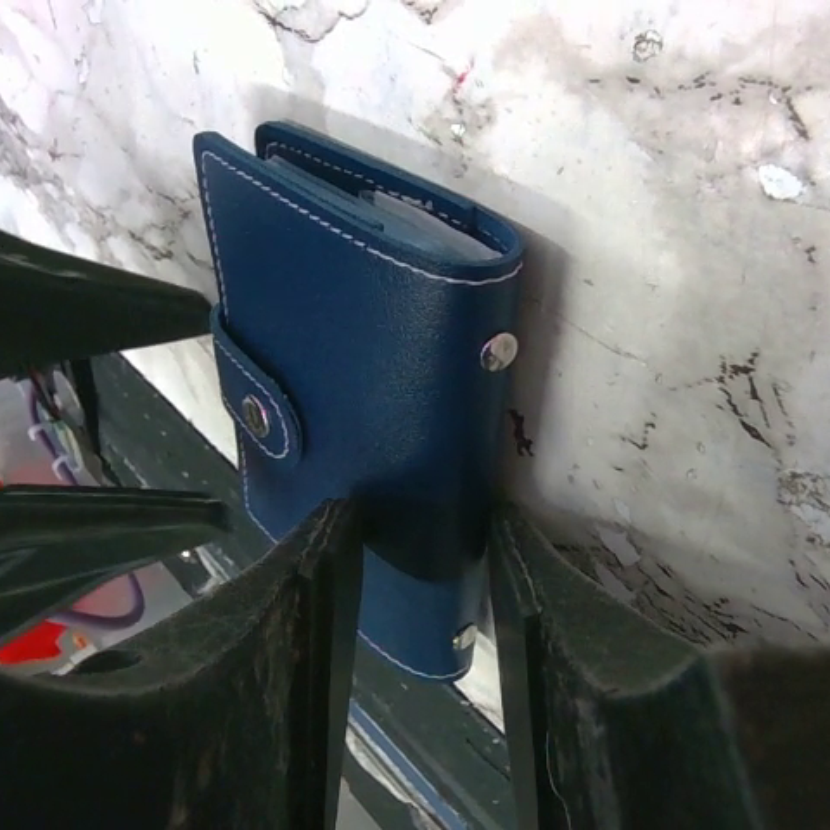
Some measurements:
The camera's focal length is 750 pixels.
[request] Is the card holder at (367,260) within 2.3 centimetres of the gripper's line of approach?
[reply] no
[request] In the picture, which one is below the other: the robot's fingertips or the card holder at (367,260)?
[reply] the robot's fingertips
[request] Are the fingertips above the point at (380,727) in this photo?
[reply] yes
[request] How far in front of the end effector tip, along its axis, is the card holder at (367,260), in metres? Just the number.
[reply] 0.013
